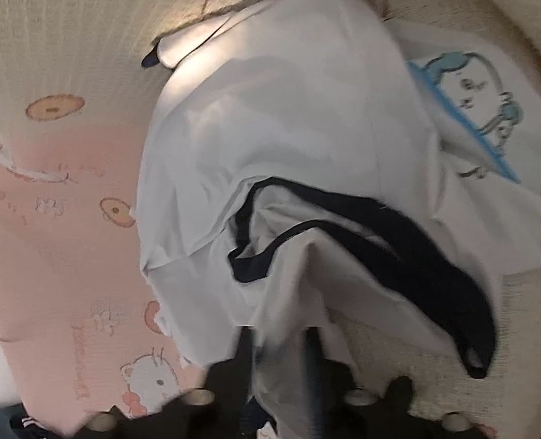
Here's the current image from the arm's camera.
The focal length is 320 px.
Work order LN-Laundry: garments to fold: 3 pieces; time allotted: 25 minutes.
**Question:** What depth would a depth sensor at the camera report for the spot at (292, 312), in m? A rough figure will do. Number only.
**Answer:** 0.12

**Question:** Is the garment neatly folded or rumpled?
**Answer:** It is rumpled, with part of it bunched up into a peak.

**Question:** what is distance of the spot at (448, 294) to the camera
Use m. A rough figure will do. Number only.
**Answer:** 0.12

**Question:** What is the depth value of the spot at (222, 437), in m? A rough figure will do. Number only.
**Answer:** 0.07

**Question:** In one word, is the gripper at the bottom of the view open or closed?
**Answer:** Closed

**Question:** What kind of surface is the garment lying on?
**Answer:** It is lying on a soft, pale pink and cream fabric printed with cartoon characters and flowers.

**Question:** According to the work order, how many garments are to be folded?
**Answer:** 3 pieces

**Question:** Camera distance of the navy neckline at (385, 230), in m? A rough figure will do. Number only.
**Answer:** 0.13

